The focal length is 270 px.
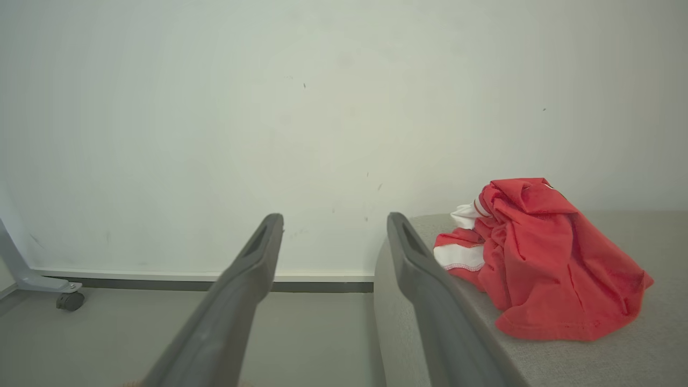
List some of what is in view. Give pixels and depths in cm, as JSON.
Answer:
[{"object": "clothing", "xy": [543, 263], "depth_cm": 24.7}, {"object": "seat", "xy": [590, 354], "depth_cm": 23.9}]

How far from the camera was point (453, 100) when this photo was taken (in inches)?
23.13

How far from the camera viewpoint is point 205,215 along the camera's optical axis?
2.376 feet

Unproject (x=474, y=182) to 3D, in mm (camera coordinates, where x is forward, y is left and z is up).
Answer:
(669, -329, 76)

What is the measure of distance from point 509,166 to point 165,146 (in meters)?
0.847

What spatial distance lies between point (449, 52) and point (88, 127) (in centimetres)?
86.0

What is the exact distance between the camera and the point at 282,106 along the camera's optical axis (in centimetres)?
60.5

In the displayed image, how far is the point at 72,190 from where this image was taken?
70.1cm

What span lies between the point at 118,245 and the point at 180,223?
227 mm

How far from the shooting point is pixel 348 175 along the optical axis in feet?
2.196

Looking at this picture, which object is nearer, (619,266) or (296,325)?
(619,266)

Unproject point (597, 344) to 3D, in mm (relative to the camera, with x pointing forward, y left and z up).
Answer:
(247, -248, -130)

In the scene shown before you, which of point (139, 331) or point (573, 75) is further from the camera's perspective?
point (139, 331)

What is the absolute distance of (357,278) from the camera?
79.2 cm

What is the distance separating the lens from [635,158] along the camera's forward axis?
2.023 feet

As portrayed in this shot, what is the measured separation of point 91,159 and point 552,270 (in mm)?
966

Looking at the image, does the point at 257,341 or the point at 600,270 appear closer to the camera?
the point at 600,270

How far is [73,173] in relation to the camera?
0.682 metres
